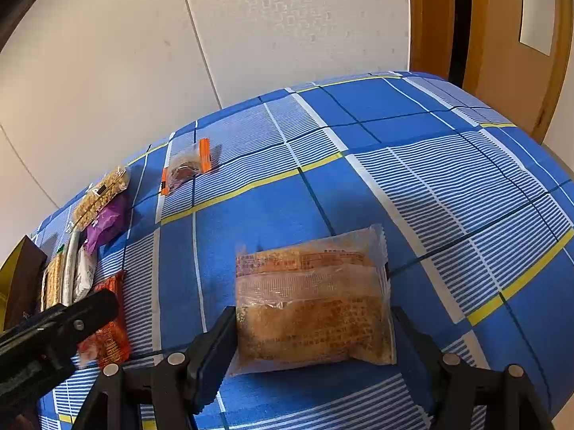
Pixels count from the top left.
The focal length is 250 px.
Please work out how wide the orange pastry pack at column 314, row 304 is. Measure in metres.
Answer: Around 0.073 m, I'd say.
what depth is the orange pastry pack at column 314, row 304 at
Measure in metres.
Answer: Somewhere near 0.105 m.
